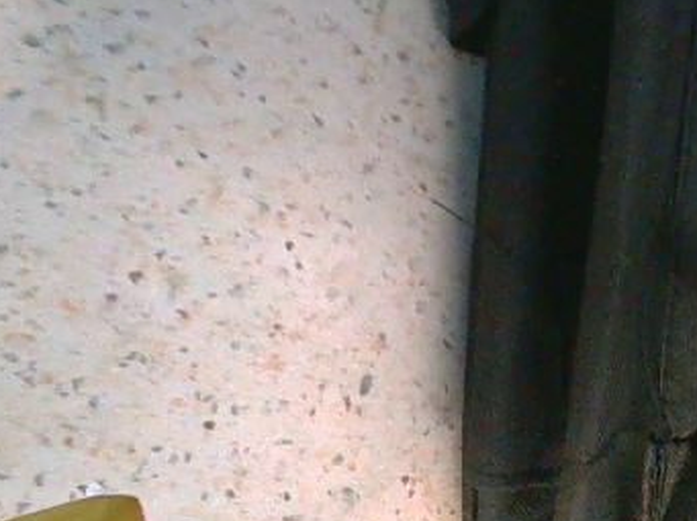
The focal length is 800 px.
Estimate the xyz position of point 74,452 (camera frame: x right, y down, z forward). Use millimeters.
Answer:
(-57, 40, 173)

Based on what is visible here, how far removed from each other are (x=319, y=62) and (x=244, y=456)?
0.316 ft

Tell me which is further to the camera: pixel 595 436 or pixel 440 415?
pixel 440 415

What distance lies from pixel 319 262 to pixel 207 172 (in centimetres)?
3.5

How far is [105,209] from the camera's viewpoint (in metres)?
0.173

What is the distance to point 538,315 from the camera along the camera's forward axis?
0.627 feet

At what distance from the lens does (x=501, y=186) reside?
0.630ft

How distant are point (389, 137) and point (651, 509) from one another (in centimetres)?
11.1

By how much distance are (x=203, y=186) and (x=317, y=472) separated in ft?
0.249

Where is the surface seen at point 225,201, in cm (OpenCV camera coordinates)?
(-2.8, -1.4, 18.5)

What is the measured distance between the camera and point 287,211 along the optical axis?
19.2 cm

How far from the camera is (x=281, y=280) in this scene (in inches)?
7.59

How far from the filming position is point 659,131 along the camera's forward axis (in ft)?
0.558

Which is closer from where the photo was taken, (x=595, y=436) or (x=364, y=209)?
(x=595, y=436)

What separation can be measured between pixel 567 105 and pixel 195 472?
0.401ft

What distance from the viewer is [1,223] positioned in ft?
0.538

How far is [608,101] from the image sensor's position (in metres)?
0.169

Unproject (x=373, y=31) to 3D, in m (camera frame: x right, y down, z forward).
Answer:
(0.006, -0.058, 0.201)

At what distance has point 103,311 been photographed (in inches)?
6.85

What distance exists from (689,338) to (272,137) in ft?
0.351
